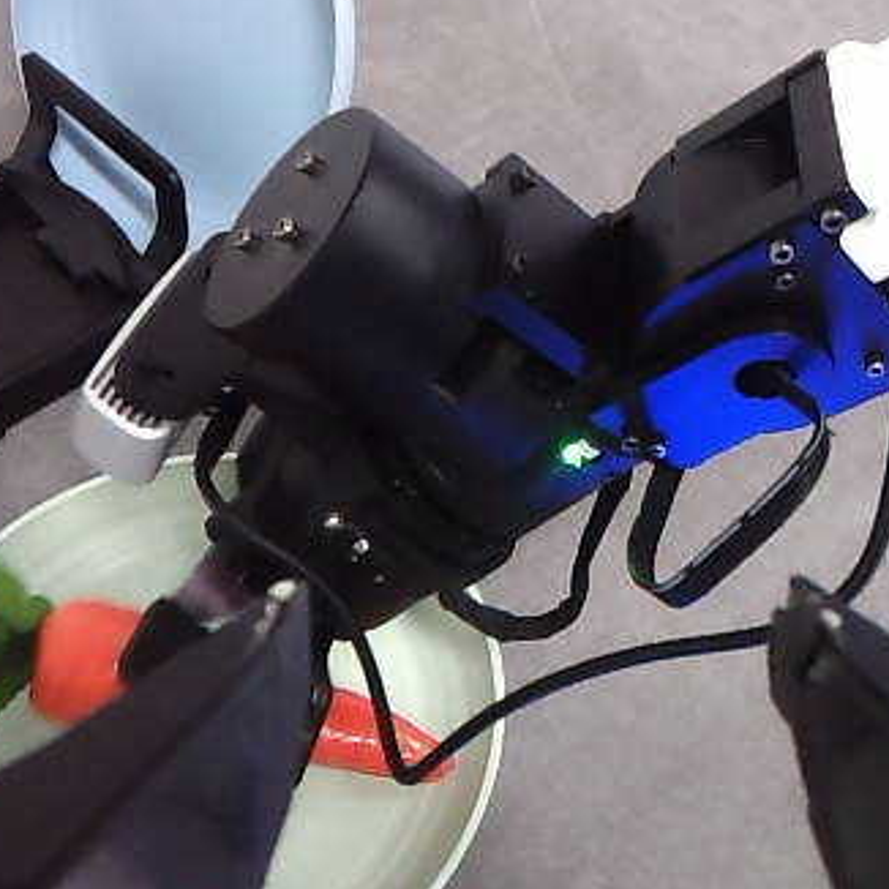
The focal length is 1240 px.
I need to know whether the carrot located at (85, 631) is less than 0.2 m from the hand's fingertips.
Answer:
No
